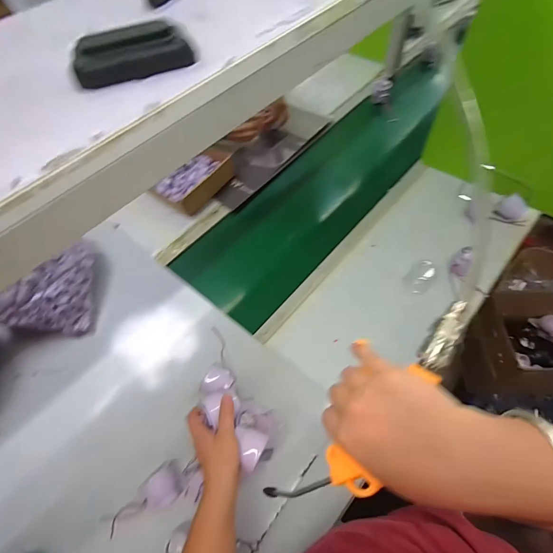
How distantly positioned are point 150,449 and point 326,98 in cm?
112.6

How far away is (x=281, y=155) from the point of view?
3.198 ft

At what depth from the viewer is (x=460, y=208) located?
0.81m

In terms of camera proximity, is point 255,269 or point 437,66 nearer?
point 255,269

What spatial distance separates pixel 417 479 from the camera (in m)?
0.20

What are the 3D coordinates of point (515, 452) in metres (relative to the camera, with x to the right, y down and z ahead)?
(0.148, 0.109, 0.191)

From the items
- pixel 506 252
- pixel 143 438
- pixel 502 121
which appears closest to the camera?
pixel 143 438

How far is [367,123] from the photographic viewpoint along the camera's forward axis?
101.9 centimetres

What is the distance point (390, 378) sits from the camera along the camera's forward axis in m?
0.23

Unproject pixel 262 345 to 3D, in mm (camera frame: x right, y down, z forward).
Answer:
(-30, 146, 662)

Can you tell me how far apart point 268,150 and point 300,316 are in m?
0.56

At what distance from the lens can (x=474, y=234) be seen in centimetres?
71.3

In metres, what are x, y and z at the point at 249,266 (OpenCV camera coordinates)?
(-0.070, -0.025, 0.828)

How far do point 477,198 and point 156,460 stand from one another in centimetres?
95.0

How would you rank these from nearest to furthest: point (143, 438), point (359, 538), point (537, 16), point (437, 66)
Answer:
point (359, 538), point (143, 438), point (537, 16), point (437, 66)

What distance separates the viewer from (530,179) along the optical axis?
0.97 meters

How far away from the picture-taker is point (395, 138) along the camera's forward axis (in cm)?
95.8

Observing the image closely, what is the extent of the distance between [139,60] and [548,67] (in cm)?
110.8

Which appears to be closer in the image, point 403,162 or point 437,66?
point 403,162

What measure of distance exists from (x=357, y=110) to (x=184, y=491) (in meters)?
1.14

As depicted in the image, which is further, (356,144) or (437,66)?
(437,66)

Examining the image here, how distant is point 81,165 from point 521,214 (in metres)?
0.92

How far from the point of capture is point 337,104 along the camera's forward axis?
41.98 inches
